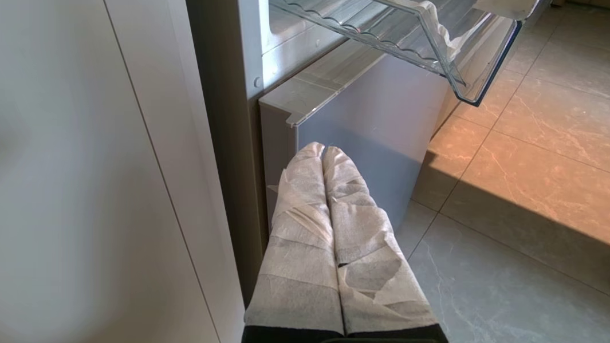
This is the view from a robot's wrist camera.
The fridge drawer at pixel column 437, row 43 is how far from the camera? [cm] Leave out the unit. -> 32.1
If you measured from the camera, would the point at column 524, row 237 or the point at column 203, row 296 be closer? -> point at column 203, row 296
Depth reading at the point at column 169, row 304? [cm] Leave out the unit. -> 43.7
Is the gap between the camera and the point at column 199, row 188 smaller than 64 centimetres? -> Yes.
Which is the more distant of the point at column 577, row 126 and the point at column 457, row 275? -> point at column 577, row 126
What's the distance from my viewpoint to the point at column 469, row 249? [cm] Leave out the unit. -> 118.8
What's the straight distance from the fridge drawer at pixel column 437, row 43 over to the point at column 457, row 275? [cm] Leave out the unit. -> 96.8
